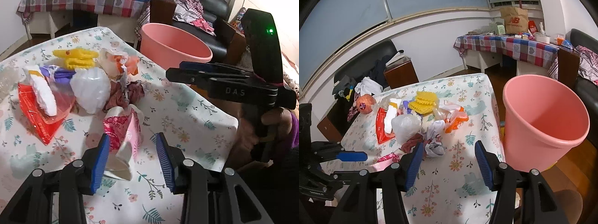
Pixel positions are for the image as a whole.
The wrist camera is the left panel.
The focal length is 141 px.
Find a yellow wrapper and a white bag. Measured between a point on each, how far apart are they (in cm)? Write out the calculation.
Yellow wrapper: pixel (77, 55), depth ≈ 21.6 cm
White bag: pixel (91, 88), depth ≈ 17.5 cm
Offset across the image ≈ 7.5 cm
Depth offset = 21.6 - 17.5 = 4.1 cm
Total distance = √(offset across the image² + depth offset²) = √(7.5² + 4.1²) = 8.5 cm
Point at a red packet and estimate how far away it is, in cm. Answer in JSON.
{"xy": [41, 111], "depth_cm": 16.5}
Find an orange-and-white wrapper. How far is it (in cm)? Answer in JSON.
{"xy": [121, 62], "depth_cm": 25.3}
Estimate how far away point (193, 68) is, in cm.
20.7
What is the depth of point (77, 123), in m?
0.189
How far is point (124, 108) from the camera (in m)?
0.186
